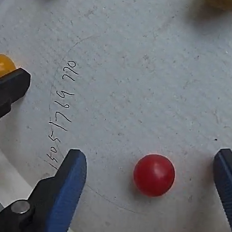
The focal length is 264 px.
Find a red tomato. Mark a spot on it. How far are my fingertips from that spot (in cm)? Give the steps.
Where the fingertips would meet: pixel (151, 161), depth ≈ 12.9 cm
Red tomato: pixel (154, 174), depth ≈ 12.1 cm
Ahead = object depth − fingertip depth = 12.1 − 12.9 = -0.8 cm
Right of the fingertips ≈ 0.1 cm
Down from the fingertips ≈ 0.4 cm
Total distance = √(ahead² + right² + down²) = √((-0.8)² + 0.1² + 0.4²) = 0.9 cm
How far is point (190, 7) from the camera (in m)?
0.133
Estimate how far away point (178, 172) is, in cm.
13.0
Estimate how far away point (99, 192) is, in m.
0.138
